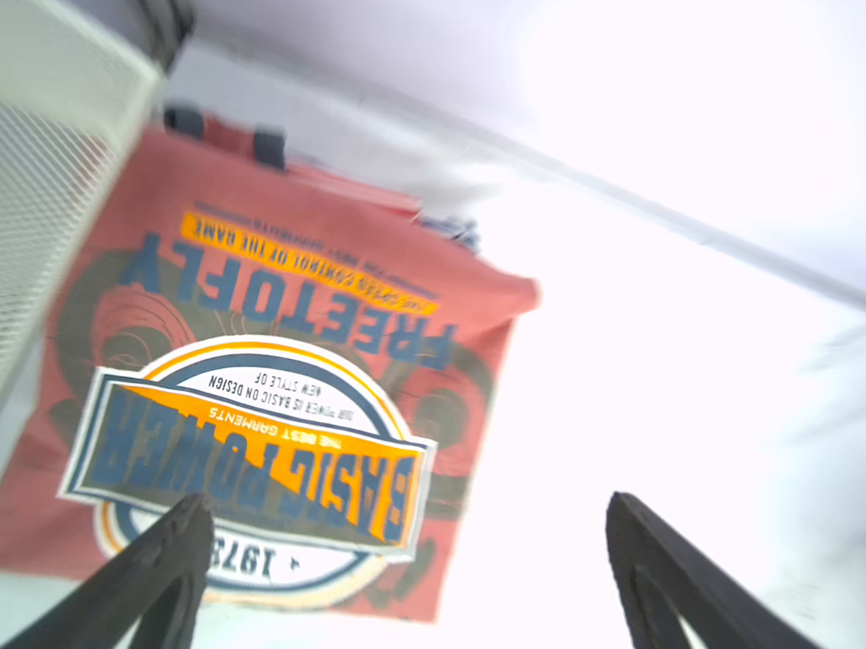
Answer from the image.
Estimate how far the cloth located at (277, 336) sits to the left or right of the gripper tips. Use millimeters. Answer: Left by 73 mm
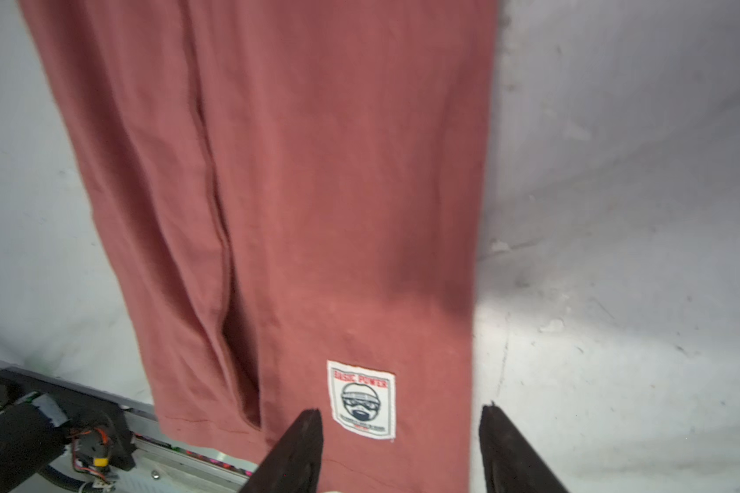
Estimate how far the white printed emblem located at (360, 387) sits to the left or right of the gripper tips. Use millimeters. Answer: Left by 19 mm
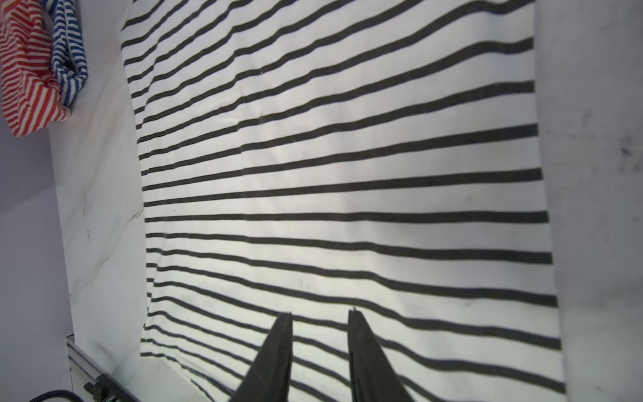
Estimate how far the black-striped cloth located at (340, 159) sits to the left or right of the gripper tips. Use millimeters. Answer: Right by 17 mm
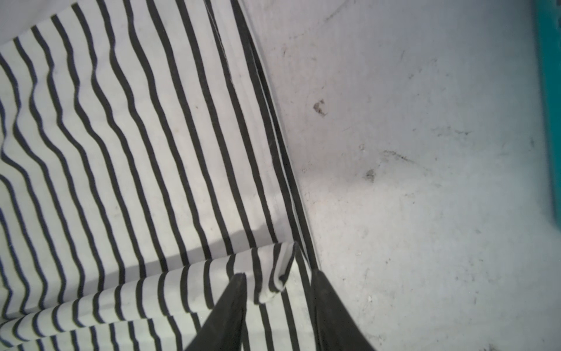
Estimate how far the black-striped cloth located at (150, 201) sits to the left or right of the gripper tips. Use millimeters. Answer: Left by 96 mm
